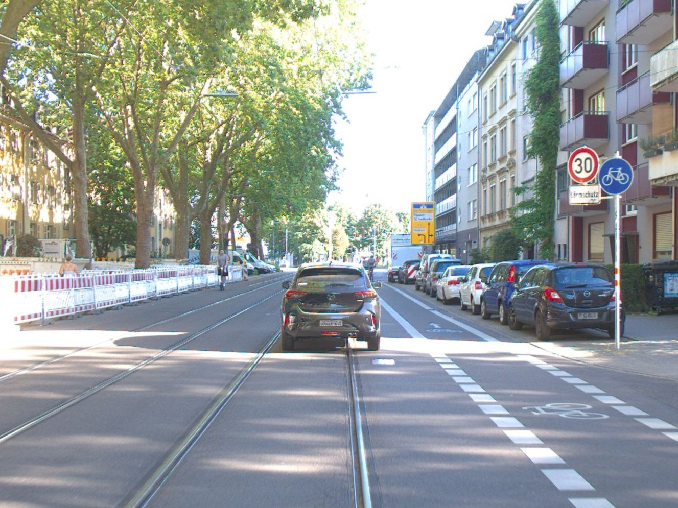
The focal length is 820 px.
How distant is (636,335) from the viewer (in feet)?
52.9

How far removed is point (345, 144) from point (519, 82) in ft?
64.1

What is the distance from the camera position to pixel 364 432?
7.40 metres

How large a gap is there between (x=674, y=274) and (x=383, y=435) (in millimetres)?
16652

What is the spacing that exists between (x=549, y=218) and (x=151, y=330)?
2794cm

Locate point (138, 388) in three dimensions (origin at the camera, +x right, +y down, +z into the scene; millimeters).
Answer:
(-2355, 1509, 9791)

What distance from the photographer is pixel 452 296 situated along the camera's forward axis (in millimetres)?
29784

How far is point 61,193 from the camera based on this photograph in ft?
217

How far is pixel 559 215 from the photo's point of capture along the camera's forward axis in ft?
132

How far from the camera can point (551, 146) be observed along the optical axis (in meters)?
40.6

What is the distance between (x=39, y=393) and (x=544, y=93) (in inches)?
1378

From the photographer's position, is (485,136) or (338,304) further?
(485,136)

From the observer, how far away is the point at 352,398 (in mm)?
9123

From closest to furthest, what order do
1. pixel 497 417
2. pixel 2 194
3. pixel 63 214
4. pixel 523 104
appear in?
pixel 497 417, pixel 523 104, pixel 2 194, pixel 63 214

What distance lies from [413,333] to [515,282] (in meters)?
2.74

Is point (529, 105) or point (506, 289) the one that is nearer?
point (506, 289)

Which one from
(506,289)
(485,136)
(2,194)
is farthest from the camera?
(485,136)

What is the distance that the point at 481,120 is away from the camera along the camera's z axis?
63.2 metres

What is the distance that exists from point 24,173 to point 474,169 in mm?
33876

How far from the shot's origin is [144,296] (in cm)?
2976

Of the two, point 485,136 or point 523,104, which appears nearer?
point 523,104

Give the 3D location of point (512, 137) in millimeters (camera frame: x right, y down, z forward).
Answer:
(10983, -7016, 51860)

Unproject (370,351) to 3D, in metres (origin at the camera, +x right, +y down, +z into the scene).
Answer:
(0.53, 1.53, 13.61)
